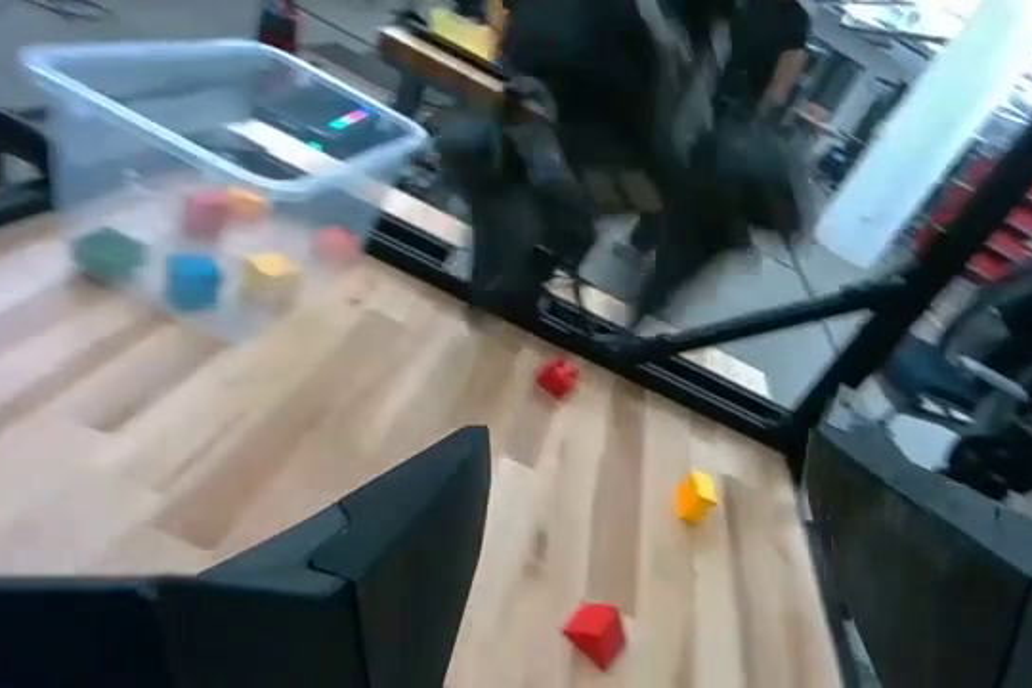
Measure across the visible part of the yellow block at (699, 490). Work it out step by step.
Physical size ≈ 4.6 cm
Edges: (678, 516), (712, 477)
Size in pixels = √((712 − 678)² + (516 − 477)²) = 52 px
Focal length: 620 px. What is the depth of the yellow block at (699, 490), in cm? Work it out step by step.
Distance from the camera = focal length × physical size / size in pixels = 620 × 4.6 / 52 = 54.8 cm
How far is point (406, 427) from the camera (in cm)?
48.7
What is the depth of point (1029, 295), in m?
2.399
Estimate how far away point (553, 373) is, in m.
0.609
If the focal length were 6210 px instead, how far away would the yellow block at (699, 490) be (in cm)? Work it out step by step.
Distance from the camera = focal length × physical size / size in pixels = 6210 × 4.6 / 52 = 549.3 cm
